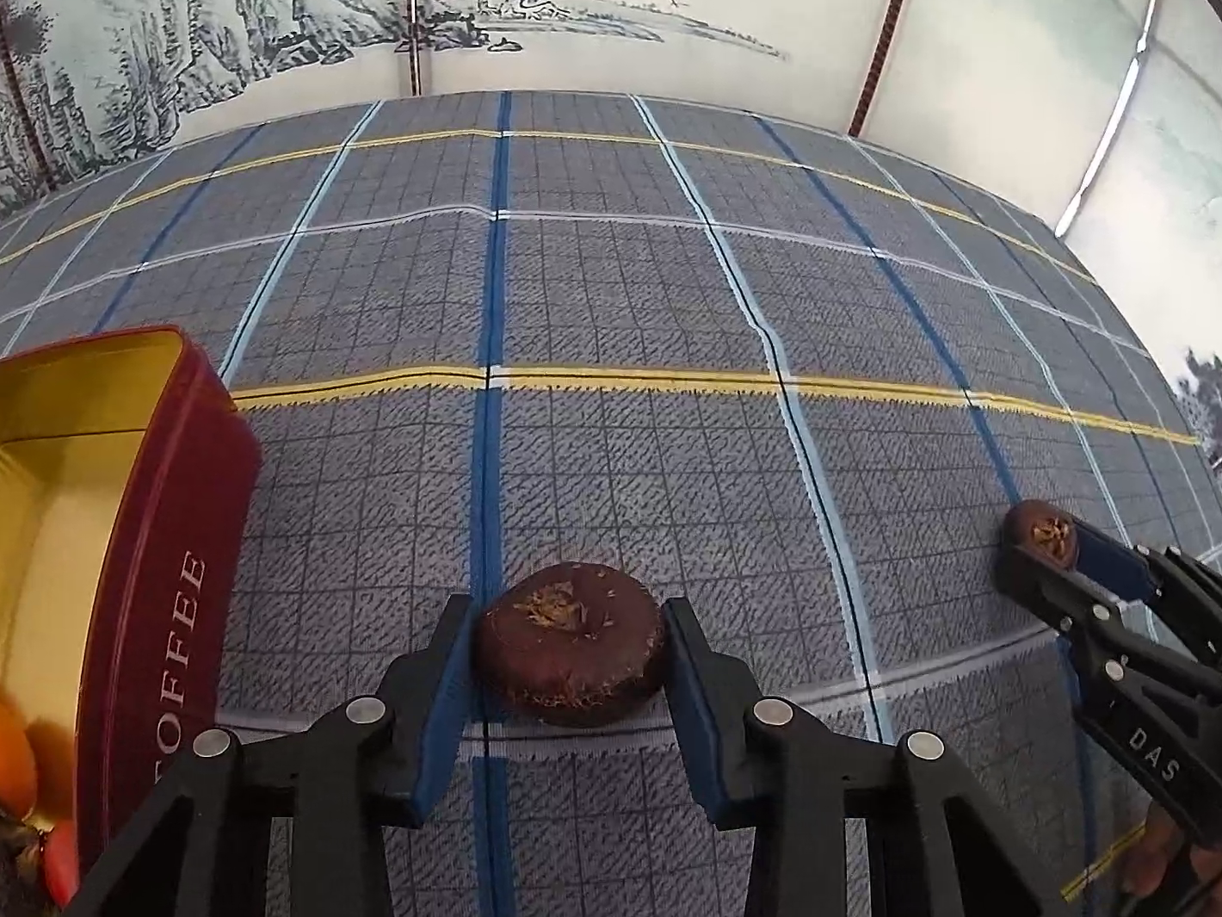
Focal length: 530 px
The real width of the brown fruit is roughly 4 cm.
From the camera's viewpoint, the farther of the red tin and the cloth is the cloth.
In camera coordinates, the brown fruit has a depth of 10 cm.
